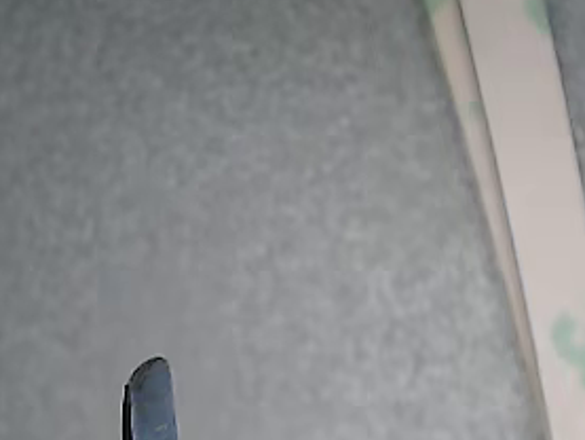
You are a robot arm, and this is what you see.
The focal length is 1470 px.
Tell me how far into the scene the surface at column 47, row 295 sits, measured from the camera.
A: 14.9 cm
B: 22.4 cm
C: 33.8 cm
B
how far away is the surface at column 62, row 373 from the surface at column 391, row 191
A: 2.9 cm
B: 12.3 cm
C: 6.0 cm
D: 25.1 cm
C
I'd like the distance from the camera to the surface at column 5, row 41.
A: 14.1 cm
B: 20.9 cm
C: 9.4 cm
B
I need the actual distance from the surface at column 66, row 125 to the surface at column 5, row 41, not the on-screen one.
1.6 cm
For this image, determine the depth of the surface at column 391, row 191.
A: 10.2 cm
B: 21.8 cm
C: 46.8 cm
D: 100.3 cm
B
Estimate the camera's range to the surface at column 62, row 373.
A: 11.8 cm
B: 86.3 cm
C: 22.9 cm
D: 44.5 cm
C
How much distance separates the camera from the surface at column 66, row 125?
A: 6.3 cm
B: 21.4 cm
C: 11.7 cm
B
